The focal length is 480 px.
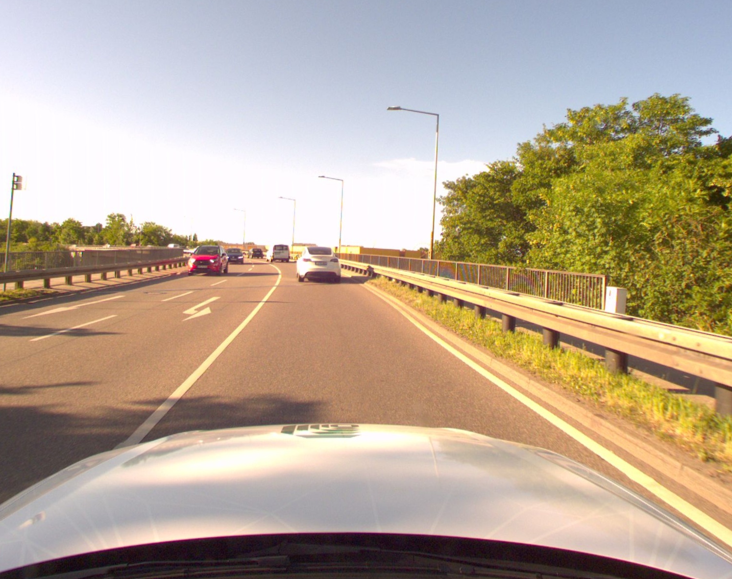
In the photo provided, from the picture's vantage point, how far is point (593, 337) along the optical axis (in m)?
5.22

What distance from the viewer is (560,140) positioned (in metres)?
24.2

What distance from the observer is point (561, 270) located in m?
13.4

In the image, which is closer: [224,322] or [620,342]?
[620,342]

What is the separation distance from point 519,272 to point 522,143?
10567 millimetres

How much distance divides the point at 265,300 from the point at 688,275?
980cm

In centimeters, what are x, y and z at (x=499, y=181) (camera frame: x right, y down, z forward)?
(573, -471, 2131)

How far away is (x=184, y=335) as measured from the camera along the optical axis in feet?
26.8

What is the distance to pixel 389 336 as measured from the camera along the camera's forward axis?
8.43m

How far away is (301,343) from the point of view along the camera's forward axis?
773 centimetres

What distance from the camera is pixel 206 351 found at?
22.8 ft

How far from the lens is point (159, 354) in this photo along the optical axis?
663 cm

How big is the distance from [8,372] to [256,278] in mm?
17766

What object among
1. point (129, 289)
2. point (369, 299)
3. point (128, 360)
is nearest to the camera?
point (128, 360)

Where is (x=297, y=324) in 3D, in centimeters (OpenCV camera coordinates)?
(-140, 68, 946)

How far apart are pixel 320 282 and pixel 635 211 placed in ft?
42.7

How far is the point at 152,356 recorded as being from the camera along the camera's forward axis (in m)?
6.51

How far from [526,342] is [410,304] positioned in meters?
5.38

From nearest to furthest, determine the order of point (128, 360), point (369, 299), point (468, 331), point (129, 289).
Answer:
point (128, 360), point (468, 331), point (369, 299), point (129, 289)

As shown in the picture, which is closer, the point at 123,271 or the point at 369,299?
the point at 369,299

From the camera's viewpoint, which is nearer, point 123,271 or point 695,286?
point 695,286

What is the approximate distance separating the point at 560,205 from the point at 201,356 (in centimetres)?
922

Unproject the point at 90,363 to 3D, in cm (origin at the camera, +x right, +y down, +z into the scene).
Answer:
(-367, 97, 605)
